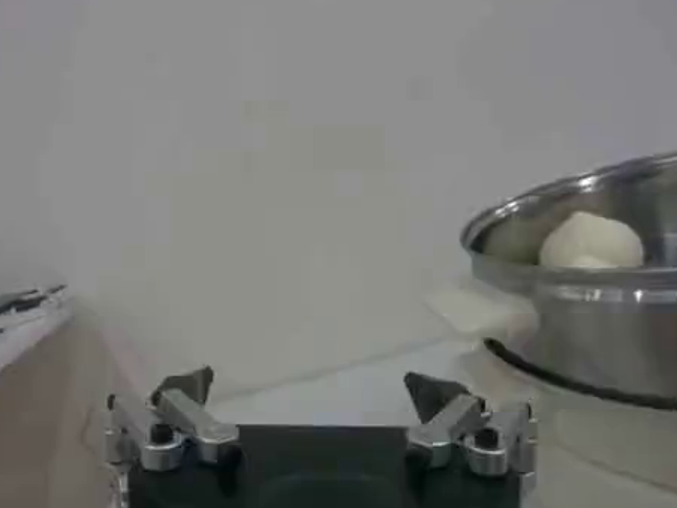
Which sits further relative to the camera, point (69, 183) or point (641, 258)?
point (69, 183)

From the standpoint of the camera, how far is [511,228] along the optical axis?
0.453 metres

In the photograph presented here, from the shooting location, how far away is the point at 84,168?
646 millimetres

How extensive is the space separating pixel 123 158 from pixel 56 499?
0.575m

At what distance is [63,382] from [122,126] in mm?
401

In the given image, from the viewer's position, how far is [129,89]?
62.5 centimetres

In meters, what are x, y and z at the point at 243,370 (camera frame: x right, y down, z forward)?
(-0.143, 0.174, 0.726)

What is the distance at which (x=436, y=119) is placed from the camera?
652 millimetres

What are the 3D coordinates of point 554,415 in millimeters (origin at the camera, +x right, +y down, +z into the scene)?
(132, 99, 317)

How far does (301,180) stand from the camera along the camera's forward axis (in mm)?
664

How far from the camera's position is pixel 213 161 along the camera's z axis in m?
0.652

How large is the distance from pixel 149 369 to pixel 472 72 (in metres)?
0.611

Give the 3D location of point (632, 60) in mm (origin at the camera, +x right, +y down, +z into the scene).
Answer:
(357, -236, 644)

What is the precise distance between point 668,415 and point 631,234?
213 millimetres

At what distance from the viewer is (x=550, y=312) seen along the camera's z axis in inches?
11.18

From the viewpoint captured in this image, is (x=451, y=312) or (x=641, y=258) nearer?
(x=451, y=312)

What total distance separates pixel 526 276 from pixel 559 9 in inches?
18.96

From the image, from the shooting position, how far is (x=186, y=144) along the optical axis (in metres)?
0.646

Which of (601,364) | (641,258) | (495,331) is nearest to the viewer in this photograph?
(601,364)

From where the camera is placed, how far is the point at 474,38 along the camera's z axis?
629 mm

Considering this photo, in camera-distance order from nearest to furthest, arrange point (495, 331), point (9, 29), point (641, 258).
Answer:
point (495, 331)
point (641, 258)
point (9, 29)

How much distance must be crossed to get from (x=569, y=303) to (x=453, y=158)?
0.422 meters
